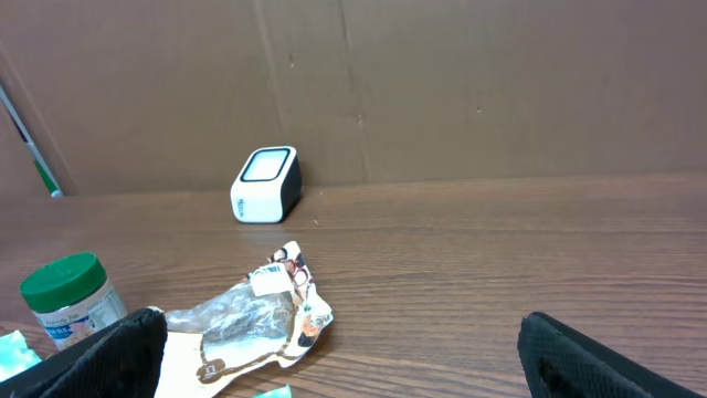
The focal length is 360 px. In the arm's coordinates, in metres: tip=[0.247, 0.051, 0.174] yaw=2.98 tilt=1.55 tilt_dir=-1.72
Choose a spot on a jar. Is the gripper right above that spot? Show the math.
Jar: pixel (70, 294)
Where the gripper would land: below the image
Error right in the image ≈ -0.290 m
Error up in the image ≈ 0.191 m
Image right, in the arm's axes = (cos(yaw), sin(yaw)) = (cos(2.98), sin(2.98)) = (-0.987, 0.161)
Image up, in the arm's axes = (-sin(yaw), cos(yaw)) = (-0.161, -0.987)
Move = error right × image right + error up × image up = -0.290 × (-0.987, 0.161) + 0.191 × (-0.161, -0.987) = (0.255, -0.235) m
New position = tip + move = (0.247, 0.051) + (0.255, -0.235) = (0.502, -0.184) m
Distance to move = √(0.255² + (-0.235)²) = 0.347 m
Lined up (within 0.02 m)? 0.347 ≥ 0.02, so no
